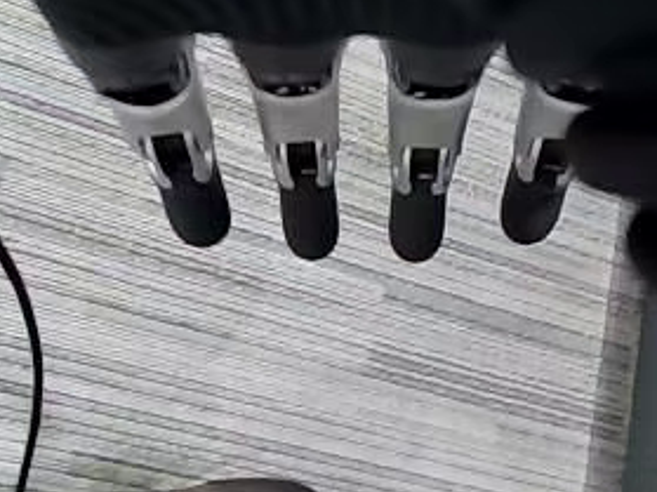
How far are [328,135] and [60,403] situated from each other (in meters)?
0.482

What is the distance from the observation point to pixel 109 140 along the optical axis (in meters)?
0.669

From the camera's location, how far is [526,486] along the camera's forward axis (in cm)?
63.9

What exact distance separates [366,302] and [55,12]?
58.7cm

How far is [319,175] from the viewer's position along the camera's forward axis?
191 mm

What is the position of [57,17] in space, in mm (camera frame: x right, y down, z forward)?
(-27, -22, 87)

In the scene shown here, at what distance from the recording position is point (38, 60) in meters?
0.679

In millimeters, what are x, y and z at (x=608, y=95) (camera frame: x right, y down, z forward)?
(21, -11, 56)

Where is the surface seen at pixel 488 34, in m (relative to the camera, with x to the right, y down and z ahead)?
(0.016, -0.021, 0.079)

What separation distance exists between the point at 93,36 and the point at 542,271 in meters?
0.671

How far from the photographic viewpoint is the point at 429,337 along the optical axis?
667 millimetres

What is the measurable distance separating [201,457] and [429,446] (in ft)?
0.647

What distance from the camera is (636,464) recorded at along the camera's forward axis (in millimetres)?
614

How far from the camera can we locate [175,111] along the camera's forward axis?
14.2cm

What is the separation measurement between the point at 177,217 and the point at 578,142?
133 millimetres

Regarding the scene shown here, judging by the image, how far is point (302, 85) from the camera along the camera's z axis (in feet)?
0.494

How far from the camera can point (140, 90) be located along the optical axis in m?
0.129
